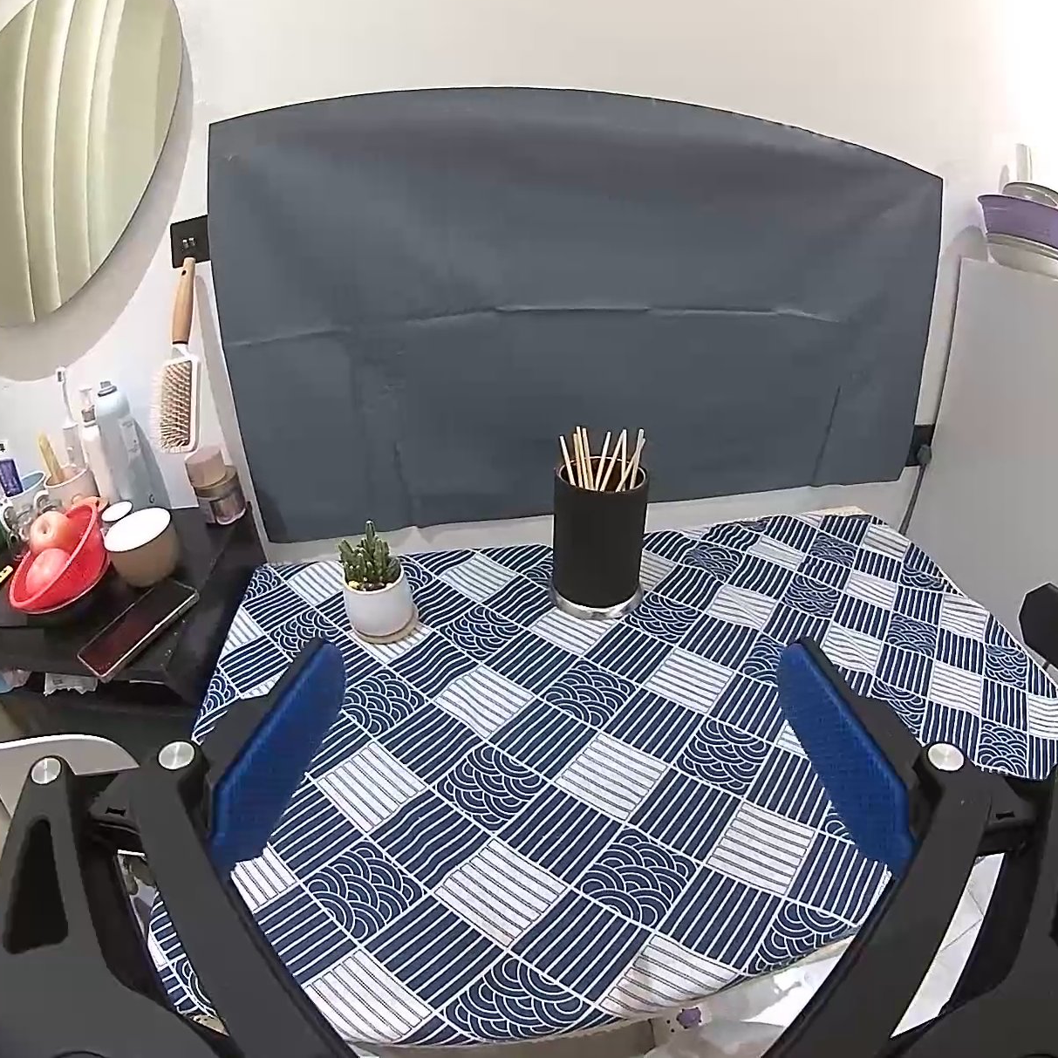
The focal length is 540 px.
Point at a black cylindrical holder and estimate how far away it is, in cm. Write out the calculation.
Position in the image: (601, 528)
Edges: (553, 541), (642, 543)
Apparent size = √((642 - 553)² + (543 - 541)²) = 89 px
True size ≈ 10.0 cm
Depth = focal length · true size / apparent size = 540 · 10.0 / 89 = 60.7 cm
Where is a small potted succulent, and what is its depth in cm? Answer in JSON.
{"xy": [378, 599], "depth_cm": 54.2}
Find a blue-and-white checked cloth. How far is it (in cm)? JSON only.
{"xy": [548, 823], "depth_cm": 37.9}
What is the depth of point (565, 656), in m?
0.563
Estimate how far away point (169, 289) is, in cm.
54.8
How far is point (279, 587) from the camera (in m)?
0.644
